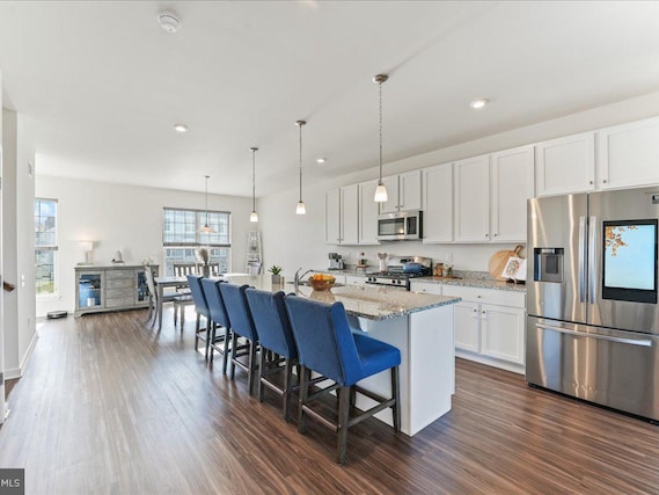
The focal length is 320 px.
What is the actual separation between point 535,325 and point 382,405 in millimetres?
1831

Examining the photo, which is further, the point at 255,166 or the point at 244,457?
the point at 255,166

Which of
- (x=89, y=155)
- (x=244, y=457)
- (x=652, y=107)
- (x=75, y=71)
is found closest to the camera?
(x=244, y=457)

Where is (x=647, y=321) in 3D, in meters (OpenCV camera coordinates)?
(2.37, 0.56, 2.51)

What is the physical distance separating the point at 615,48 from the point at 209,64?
2875 millimetres

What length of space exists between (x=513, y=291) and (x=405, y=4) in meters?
2.75

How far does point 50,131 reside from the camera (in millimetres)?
3594

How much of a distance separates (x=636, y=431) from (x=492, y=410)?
0.91m

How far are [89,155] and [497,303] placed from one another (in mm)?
5736

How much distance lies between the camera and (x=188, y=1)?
5.69ft

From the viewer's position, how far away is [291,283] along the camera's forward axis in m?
3.85

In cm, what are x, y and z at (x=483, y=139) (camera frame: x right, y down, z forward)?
(194, -137, 415)

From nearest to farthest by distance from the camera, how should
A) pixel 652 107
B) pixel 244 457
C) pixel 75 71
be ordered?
pixel 244 457, pixel 75 71, pixel 652 107

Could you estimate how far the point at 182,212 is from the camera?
7.36 meters

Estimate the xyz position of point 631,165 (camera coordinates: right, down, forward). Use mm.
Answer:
(2618, -714, 2909)

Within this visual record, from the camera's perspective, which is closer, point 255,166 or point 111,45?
point 111,45

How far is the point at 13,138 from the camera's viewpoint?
3.05 m

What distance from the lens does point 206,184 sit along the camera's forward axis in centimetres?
666

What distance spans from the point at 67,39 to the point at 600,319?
174 inches

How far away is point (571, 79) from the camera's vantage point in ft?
8.95

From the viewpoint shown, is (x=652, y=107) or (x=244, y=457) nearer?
(x=244, y=457)

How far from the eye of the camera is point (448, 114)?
335 cm

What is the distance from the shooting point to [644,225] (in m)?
2.54
